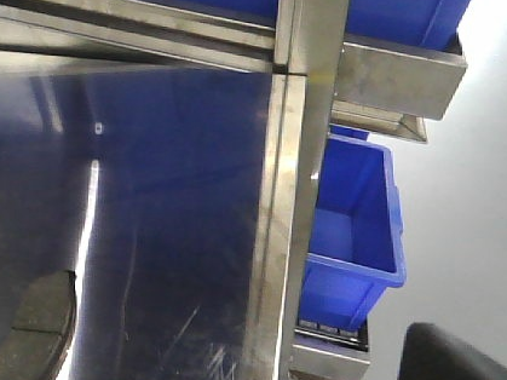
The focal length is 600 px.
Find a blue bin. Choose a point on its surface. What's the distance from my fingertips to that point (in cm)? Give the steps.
Where the fingertips would meet: at (182, 367), depth: about 12.0 cm
Blue bin: at (355, 253), depth: about 119.0 cm
Ahead = object depth - fingertip depth = 119.0 - 12.0 = 107.0 cm
Right of the fingertips: about 34.4 cm
Down from the fingertips: about 3.9 cm
Straight-line distance = sqrt(ahead^2 + right^2 + down^2) = sqrt(107.0^2 + 34.4^2 + 3.9^2) = 112.5 cm
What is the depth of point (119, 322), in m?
0.385
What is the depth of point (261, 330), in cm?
37.7
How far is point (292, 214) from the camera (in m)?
0.455
